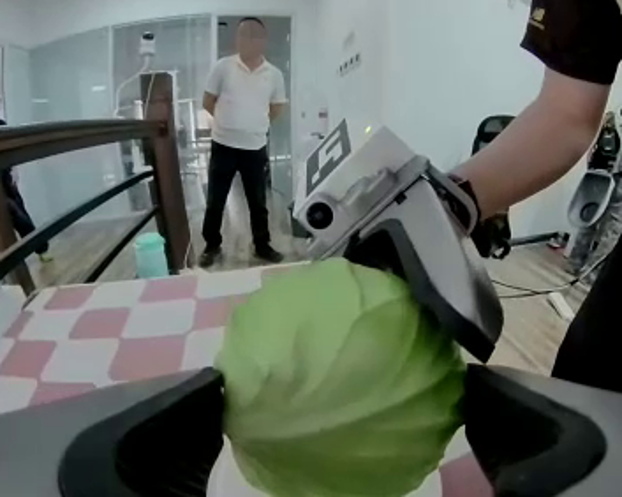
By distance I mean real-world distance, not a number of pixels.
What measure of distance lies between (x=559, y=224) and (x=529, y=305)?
1692mm

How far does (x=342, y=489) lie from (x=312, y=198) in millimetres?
141

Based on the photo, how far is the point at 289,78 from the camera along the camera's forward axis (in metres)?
3.117

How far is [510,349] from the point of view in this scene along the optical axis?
1.197 metres

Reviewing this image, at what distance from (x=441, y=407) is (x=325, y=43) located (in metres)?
3.286

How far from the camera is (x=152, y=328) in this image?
13.41 inches

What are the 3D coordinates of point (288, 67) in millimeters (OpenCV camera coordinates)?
(-349, -2342, 3074)

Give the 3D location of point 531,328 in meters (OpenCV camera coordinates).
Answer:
(1.386, 0.528, 1.320)

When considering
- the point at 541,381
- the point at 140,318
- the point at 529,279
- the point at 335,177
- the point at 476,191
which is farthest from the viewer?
the point at 529,279

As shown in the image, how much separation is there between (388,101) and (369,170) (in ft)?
5.099

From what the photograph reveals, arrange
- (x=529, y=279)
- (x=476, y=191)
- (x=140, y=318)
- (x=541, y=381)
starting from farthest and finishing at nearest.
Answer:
(x=529, y=279) → (x=140, y=318) → (x=476, y=191) → (x=541, y=381)

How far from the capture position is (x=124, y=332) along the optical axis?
33.2 cm

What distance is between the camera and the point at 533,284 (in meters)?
1.725

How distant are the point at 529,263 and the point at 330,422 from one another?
2.823m

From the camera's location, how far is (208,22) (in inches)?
102.37

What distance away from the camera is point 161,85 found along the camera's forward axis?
1261 millimetres

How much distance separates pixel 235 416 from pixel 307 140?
2.938 metres

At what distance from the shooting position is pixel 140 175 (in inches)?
42.97

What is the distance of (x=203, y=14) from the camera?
2.547m

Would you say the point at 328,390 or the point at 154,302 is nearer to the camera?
the point at 328,390

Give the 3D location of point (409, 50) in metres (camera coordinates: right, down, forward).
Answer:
(0.543, -1.159, 1.254)

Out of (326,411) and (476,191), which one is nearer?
(326,411)

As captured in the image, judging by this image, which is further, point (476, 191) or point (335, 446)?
point (476, 191)
